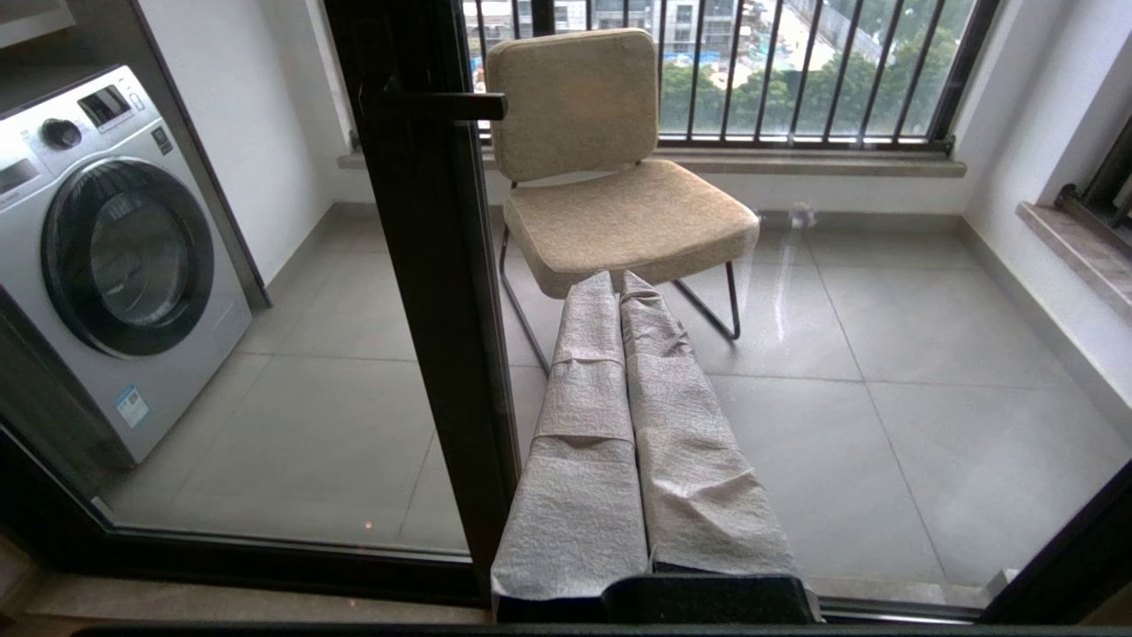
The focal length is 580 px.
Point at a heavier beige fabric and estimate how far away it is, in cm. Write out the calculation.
Location: (576, 78)
Endpoints: (567, 35), (581, 170)
Span in the image = √((581 - 567)² + (170 - 35)²) = 136 px
Actual span ≈ 37.4 cm
Depth = focal length · actual span / span in the image = 580 · 37.4 / 136 = 159.5 cm
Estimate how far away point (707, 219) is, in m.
1.520
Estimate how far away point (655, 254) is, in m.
1.423
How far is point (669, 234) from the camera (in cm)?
148.7
